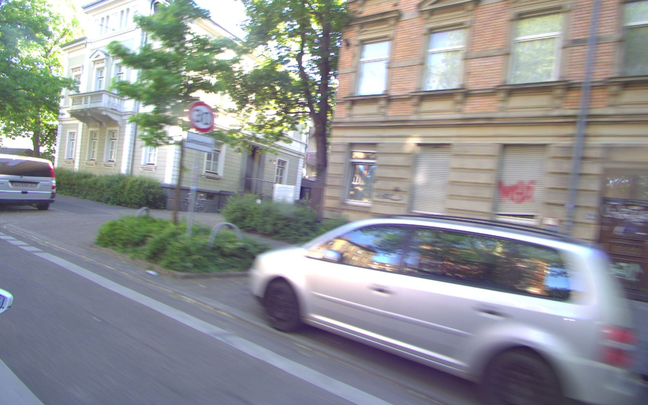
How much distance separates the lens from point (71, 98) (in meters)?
20.1

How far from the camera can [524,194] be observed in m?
9.02

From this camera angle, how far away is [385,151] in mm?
10841

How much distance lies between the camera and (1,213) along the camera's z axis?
36.4 feet

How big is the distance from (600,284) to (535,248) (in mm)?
508

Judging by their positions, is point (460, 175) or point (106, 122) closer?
point (460, 175)

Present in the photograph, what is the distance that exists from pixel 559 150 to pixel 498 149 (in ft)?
4.54

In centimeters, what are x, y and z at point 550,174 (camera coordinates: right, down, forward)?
(577, -91, 854)

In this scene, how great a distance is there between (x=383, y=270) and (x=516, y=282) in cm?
239

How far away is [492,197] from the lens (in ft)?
30.1

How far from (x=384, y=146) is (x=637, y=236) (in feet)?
22.2

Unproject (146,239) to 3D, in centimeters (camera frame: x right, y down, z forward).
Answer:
(-396, 59, 738)

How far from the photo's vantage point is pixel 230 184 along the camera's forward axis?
20047mm

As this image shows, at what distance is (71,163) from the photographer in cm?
2266

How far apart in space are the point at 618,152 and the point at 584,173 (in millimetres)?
991

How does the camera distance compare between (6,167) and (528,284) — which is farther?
(6,167)

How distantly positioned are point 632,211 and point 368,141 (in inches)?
280

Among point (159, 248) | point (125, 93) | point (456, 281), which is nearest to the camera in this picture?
point (456, 281)

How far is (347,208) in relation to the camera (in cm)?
1153

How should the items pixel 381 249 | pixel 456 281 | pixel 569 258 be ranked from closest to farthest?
1. pixel 569 258
2. pixel 456 281
3. pixel 381 249

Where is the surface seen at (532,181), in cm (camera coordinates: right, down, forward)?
(554, -78, 893)

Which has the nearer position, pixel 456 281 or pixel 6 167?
pixel 456 281

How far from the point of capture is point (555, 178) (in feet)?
27.6
